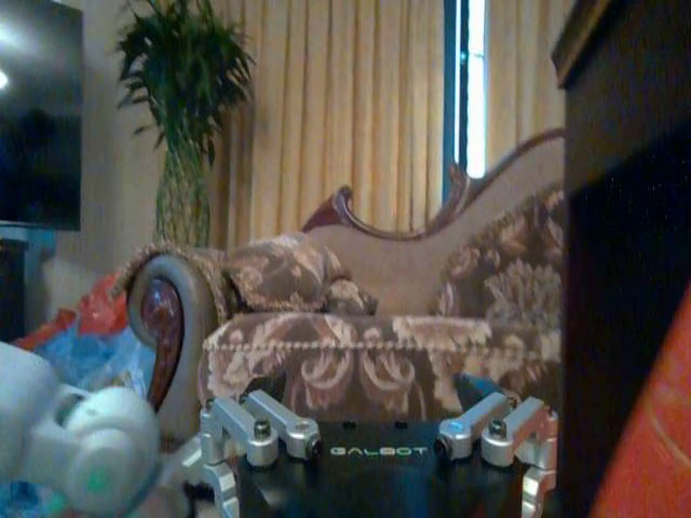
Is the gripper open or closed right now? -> The gripper is open, with its two fingers spread well apart.
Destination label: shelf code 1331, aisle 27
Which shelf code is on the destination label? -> Shelf code 1331
Please compare the point at (281,280) and the point at (176,101) and say which is nearer to the camera. -> the point at (281,280)
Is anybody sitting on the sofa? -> No, nobody is sitting on it.
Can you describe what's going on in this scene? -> A robot gripper is in the foreground of what looks like a living room, facing an ornate sofa with floral upholstery and carved wooden trim. Behind it are long yellowish curtains and a tall leafy green plant, with a dark screen at the left edge. Red and blue plastic-looking material is piled beside the sofa.
